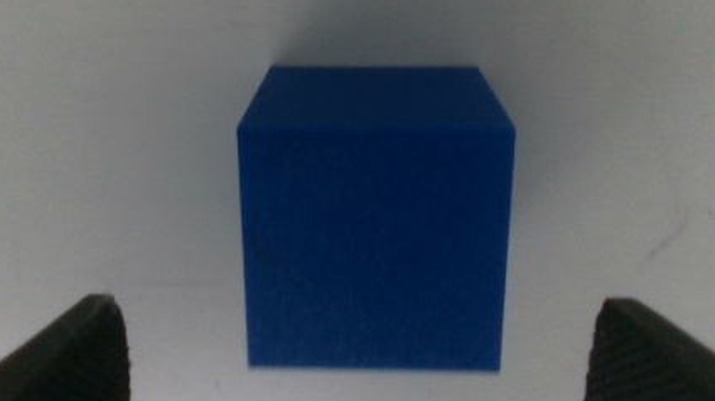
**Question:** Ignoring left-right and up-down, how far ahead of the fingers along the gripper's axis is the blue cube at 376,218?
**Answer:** 25 millimetres.

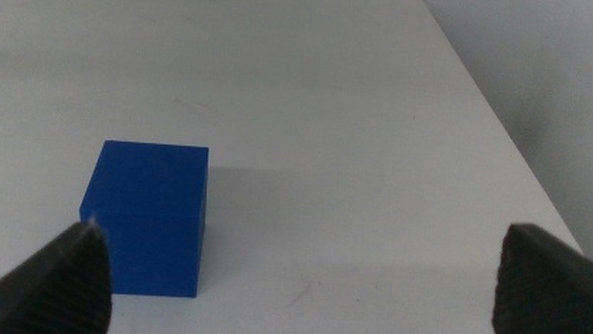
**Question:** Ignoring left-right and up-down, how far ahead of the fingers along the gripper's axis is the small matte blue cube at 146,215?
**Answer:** 133 millimetres.

